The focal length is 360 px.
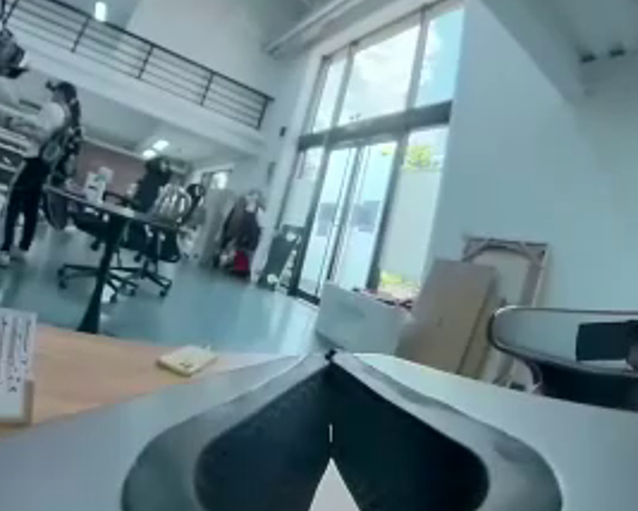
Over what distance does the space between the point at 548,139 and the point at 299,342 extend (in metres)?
2.60

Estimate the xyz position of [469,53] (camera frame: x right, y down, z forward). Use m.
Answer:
(1.578, -2.024, 3.167)

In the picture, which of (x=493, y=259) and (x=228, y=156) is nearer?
(x=493, y=259)

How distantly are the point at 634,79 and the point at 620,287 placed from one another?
4.859 ft

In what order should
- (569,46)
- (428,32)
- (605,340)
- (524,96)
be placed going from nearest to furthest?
(605,340) → (569,46) → (524,96) → (428,32)

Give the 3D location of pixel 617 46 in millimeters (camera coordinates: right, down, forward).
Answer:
(2195, -1395, 1873)

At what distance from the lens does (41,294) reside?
2066 millimetres

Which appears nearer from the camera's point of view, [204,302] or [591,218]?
[591,218]

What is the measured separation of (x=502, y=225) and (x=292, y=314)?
2.31m

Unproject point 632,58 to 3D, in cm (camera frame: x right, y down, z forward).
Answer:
(232.2, -131.4, 188.0)

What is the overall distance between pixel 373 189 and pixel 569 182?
2.37 meters

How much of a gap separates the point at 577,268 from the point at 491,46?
2.28 metres

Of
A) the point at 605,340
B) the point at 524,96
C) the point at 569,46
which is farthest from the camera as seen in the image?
the point at 524,96

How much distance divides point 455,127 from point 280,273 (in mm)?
3028

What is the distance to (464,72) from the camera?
319.4 cm

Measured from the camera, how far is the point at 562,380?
181 mm

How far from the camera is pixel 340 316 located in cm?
335.3

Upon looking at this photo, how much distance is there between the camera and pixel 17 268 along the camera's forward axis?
2.35m

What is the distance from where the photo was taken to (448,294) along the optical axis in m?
2.88

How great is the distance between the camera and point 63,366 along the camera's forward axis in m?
0.57

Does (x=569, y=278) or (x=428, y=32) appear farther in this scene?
(x=428, y=32)

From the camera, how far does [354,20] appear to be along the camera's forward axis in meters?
4.60

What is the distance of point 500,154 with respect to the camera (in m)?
2.83
